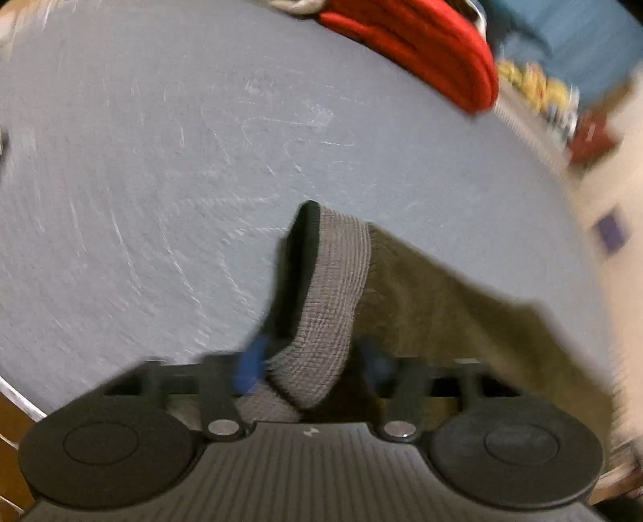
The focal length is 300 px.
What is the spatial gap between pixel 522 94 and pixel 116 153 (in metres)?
1.78

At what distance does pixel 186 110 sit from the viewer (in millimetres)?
283

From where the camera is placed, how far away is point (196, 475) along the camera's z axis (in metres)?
0.05

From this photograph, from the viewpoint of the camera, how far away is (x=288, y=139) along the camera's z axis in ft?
1.07

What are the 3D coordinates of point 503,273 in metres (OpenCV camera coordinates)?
(0.307, 0.009, 0.410)

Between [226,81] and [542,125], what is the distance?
156.7cm

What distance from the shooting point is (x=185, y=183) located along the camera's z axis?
0.786ft

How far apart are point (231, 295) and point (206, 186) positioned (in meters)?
0.10

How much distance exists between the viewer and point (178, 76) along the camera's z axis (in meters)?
0.31

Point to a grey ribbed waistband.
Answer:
[338,281]

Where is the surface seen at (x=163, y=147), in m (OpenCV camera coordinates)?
(-0.145, -0.117, 0.247)

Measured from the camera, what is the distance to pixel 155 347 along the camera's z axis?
0.17 m

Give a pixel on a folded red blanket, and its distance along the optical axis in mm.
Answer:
(422, 48), 613 mm

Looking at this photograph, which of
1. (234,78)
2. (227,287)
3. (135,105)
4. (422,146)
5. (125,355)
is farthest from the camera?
(422,146)

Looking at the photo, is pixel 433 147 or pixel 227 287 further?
pixel 433 147

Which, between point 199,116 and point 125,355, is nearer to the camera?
point 125,355

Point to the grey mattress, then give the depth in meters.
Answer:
(161,181), 0.230 meters

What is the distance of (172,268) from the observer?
201 mm

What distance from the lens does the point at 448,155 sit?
0.52 metres

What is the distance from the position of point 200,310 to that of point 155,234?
71 millimetres
